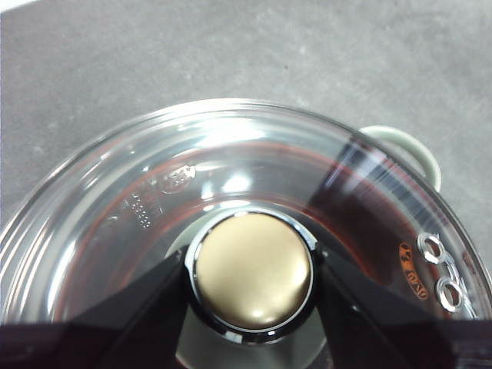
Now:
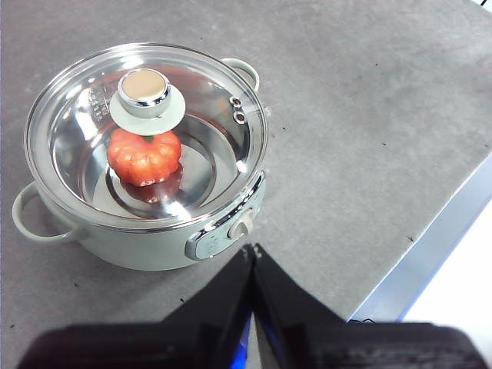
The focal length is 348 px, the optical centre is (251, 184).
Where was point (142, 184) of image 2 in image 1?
out of view
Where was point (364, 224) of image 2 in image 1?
out of view
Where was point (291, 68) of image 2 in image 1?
[421, 114]
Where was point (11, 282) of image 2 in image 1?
out of view
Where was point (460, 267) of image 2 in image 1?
out of view
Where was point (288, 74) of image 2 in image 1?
[418, 124]
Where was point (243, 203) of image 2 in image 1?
out of view
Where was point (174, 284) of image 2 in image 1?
out of view
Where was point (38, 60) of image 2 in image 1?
[56, 100]
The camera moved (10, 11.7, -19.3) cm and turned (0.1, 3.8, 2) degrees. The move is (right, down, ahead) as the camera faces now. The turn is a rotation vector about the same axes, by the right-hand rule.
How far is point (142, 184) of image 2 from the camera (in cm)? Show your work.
In image 1: out of view, so can't triangulate
Depth ≈ 40.2 cm
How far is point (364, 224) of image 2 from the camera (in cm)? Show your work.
In image 1: out of view, so can't triangulate
Depth ≈ 48.8 cm
